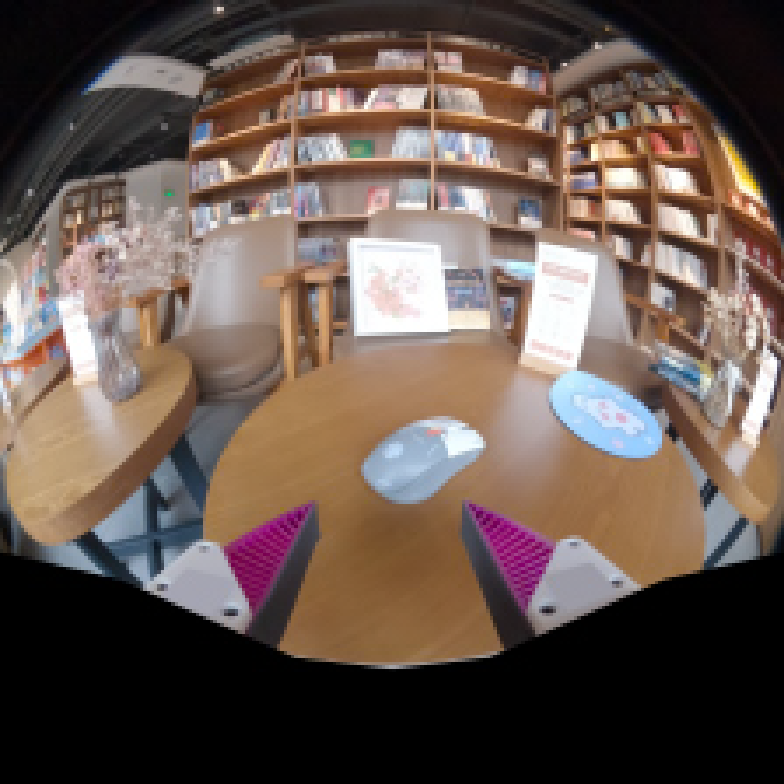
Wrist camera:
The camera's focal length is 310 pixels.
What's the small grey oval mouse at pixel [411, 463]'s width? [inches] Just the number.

2.4

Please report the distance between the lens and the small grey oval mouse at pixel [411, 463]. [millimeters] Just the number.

255

